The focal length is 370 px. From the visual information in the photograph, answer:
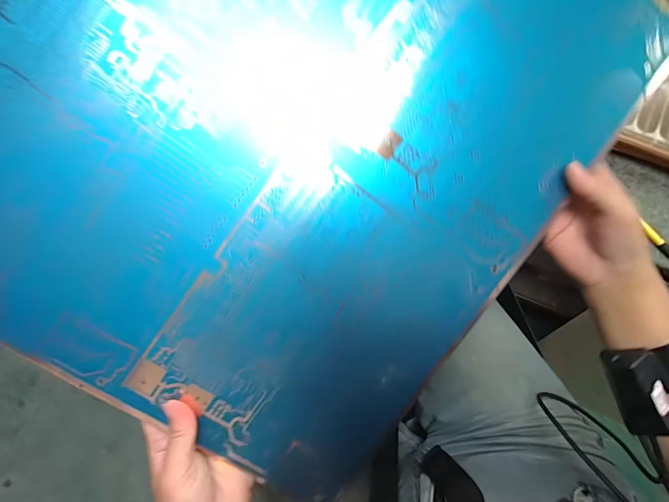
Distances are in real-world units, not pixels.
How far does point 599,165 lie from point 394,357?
238 mm

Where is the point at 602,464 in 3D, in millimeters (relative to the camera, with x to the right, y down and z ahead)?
(310, 247, 398)

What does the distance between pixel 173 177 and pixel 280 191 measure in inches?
3.04

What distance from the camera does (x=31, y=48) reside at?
263 millimetres

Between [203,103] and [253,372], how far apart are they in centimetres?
20.6

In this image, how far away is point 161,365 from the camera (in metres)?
0.291

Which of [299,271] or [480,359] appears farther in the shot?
[480,359]

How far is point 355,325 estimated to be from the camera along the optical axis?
297 mm

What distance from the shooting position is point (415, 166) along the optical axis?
0.935 ft

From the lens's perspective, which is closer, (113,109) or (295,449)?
(113,109)

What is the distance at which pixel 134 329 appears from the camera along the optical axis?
0.287 m

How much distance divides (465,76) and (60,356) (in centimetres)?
36.8

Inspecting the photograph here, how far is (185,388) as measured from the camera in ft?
0.972

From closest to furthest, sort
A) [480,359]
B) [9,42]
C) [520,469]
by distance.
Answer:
[9,42]
[520,469]
[480,359]

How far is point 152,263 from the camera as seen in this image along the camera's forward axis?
0.280 meters

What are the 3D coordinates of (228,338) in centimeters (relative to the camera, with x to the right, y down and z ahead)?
(-8.3, 7.0, 29.2)

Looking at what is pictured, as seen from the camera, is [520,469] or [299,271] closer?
[299,271]

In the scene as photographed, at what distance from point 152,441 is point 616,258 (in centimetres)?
40.5

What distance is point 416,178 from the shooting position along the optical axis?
28.7 cm

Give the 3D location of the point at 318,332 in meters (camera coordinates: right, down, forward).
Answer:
(-0.012, 0.066, 0.294)

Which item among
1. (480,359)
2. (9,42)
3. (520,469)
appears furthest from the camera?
(480,359)

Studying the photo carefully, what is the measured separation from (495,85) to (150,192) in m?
0.271

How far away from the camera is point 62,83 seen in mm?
267
